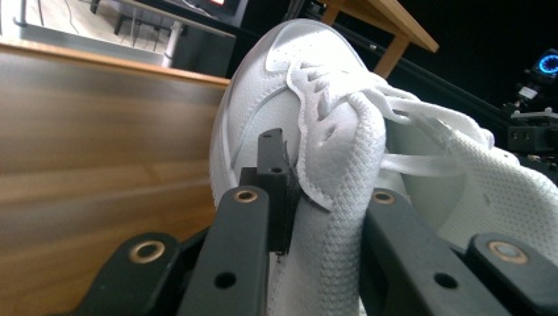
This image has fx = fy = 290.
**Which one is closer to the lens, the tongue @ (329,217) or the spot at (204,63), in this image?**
the tongue @ (329,217)

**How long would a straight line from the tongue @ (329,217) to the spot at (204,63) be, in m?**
roughly 1.903 m

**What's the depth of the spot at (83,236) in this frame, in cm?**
roughly 34.1 cm

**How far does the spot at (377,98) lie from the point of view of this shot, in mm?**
roughly 121 mm

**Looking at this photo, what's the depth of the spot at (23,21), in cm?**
roughly 133.2 cm

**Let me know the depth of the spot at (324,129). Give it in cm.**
roughly 9.8 cm

